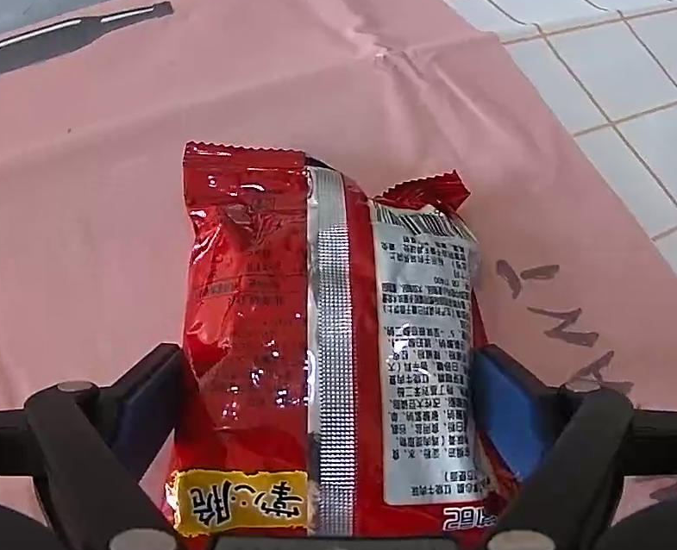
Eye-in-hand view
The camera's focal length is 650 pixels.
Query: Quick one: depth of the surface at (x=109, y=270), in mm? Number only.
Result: 188
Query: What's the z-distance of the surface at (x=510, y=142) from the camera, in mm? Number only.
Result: 224
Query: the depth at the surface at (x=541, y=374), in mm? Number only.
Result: 176
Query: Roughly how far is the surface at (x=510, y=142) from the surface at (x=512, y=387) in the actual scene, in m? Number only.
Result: 0.130
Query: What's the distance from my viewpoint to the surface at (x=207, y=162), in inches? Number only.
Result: 6.6
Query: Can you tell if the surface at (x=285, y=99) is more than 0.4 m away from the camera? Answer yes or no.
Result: no
